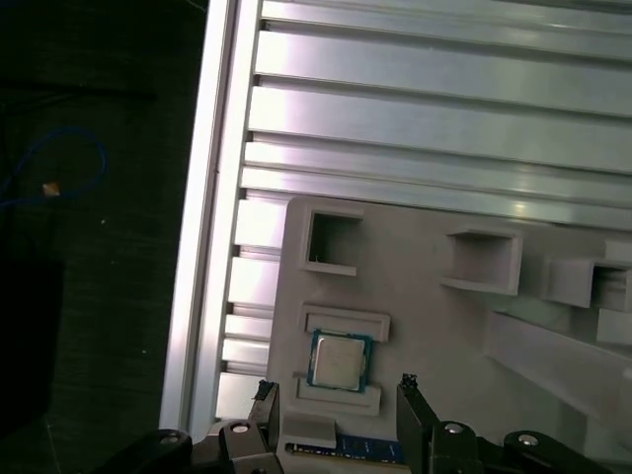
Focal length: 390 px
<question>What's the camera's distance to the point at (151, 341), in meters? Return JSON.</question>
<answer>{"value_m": 1.108}</answer>
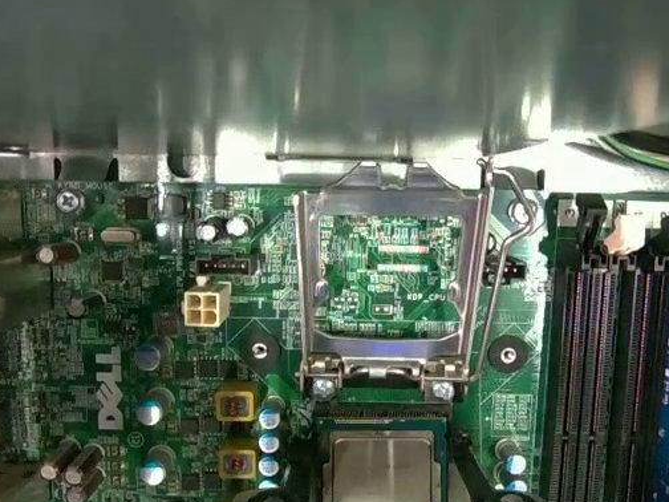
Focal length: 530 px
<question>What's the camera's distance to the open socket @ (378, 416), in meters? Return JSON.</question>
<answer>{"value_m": 0.153}</answer>
